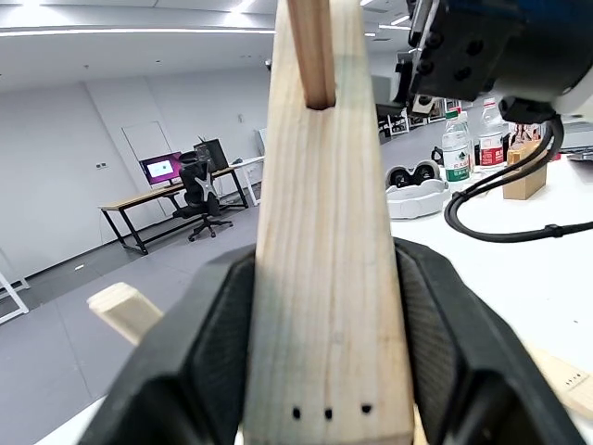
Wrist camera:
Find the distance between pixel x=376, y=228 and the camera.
about 9 cm
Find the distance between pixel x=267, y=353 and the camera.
about 7 cm
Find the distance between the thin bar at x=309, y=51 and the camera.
about 8 cm
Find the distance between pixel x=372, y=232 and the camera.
about 8 cm
